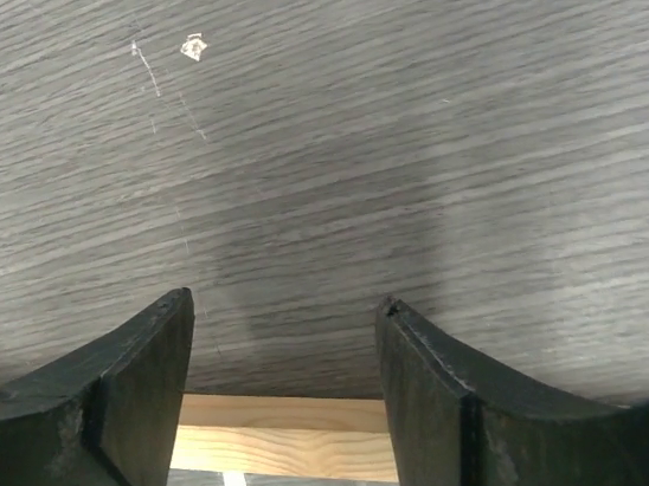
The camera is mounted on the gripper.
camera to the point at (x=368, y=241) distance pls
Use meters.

Its depth is about 0.150 m.

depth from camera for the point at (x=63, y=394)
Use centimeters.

Looks like 7.5 cm.

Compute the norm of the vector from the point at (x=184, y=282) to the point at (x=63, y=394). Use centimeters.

Straight line: 8.8 cm.

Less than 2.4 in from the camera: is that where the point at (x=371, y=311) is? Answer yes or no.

No.

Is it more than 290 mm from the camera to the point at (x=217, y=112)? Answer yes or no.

No.

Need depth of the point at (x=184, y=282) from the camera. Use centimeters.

About 16.2 cm.

